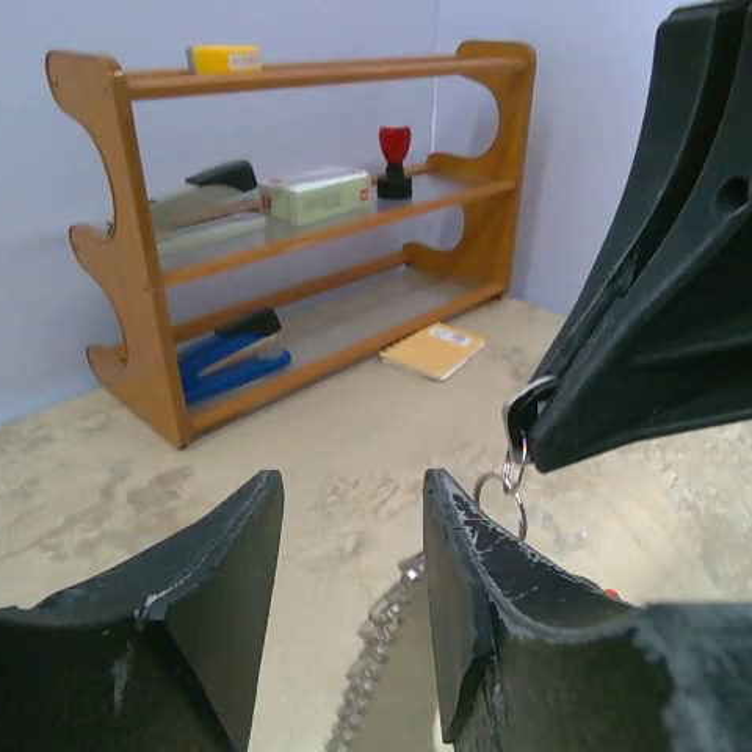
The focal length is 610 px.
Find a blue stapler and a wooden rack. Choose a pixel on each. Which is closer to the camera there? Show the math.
Blue stapler: pixel (218, 364), depth ≈ 60.2 cm
Wooden rack: pixel (445, 282), depth ≈ 87.0 cm
Depths: 60.2 < 87.0
Closer: blue stapler
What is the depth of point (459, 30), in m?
0.796
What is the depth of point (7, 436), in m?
0.552
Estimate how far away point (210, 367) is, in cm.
59.7
